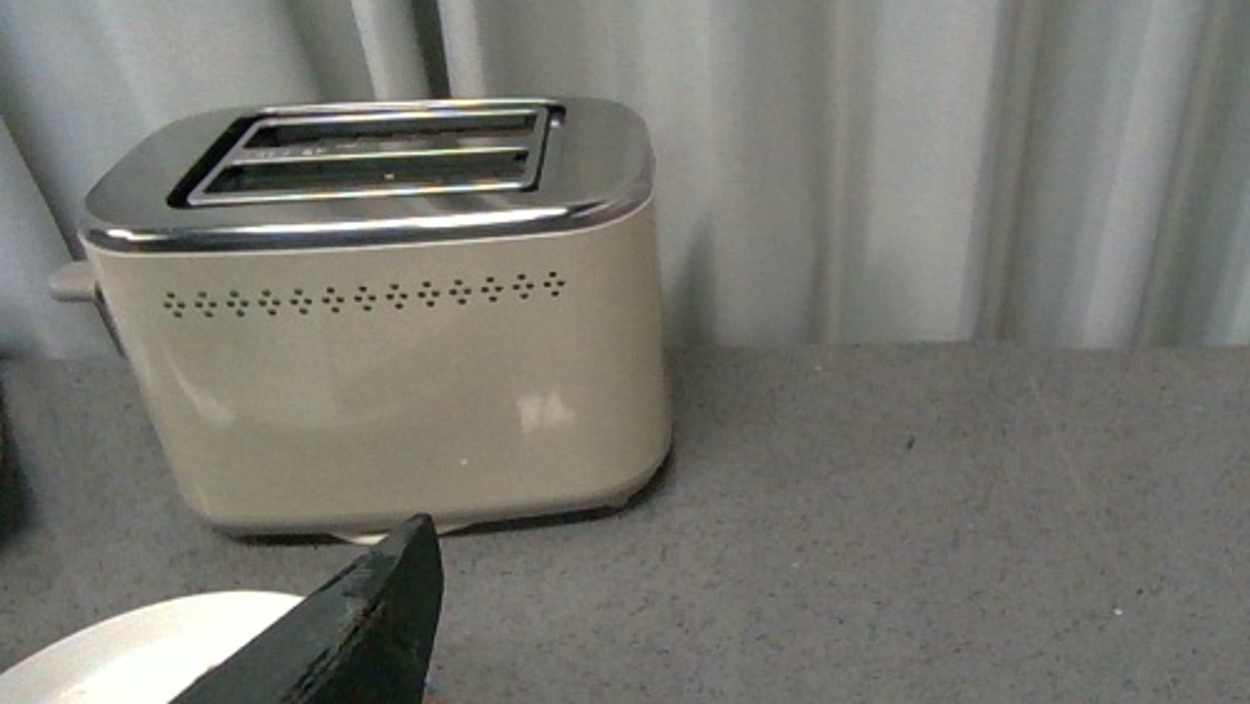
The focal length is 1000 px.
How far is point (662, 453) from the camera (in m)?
0.528
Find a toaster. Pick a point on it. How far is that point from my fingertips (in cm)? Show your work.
Where the fingertips would meet: at (825, 542), depth ≈ 10.0 cm
Toaster: at (382, 313), depth ≈ 43.1 cm
Forward = object depth − fingertip depth = 43.1 − 10.0 = 33.1 cm
Right of the fingertips ≈ -16.6 cm
Down from the fingertips ≈ -2.5 cm
Straight-line distance = √(forward² + right² + down²) = √(33.1² + (-16.6)² + (-2.5)²) = 37.1 cm
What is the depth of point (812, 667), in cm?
43.5
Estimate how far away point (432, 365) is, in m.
0.448
